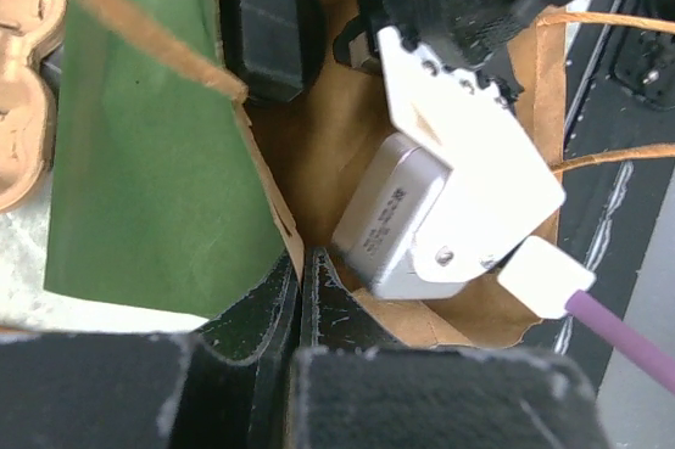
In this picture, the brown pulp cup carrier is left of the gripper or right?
left

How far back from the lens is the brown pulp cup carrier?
34.8 cm

